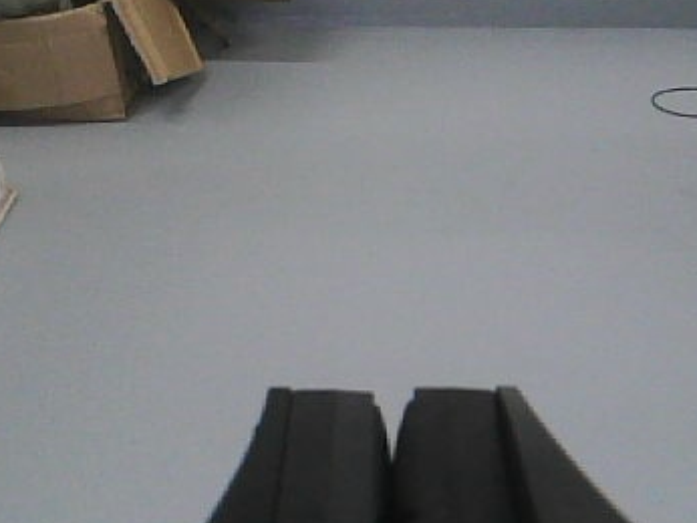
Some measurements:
how much further back is the spot at (546,93) compared to the spot at (675,286)
Roughly 61 centimeters farther from the camera.
quick q: the spot at (581,161) farther from cam than the spot at (434,439)? Write 1 for yes and 0 for no.
1
depth of the spot at (490,23)
Approximately 258 centimeters.
The spot at (77,324): more than 300 centimeters from the lens or not? Write 1 for yes and 0 for no.
0
